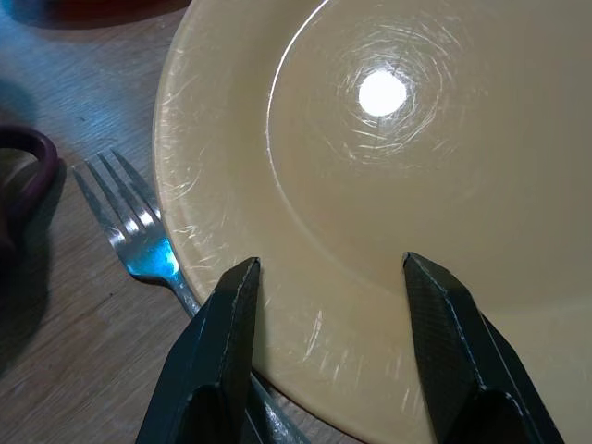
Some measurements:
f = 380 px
So how far away from us is the fork in this picture in m? Format: JSON
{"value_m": 0.136}

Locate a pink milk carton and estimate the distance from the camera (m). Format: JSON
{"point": null, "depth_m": null}

Range to the spot at pixel (536, 405) in m? Format: JSON
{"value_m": 0.066}

Pick the nearer of the spot at pixel (486, 186) and the spot at pixel (431, 404). Format: JSON
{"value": "spot at pixel (431, 404)"}

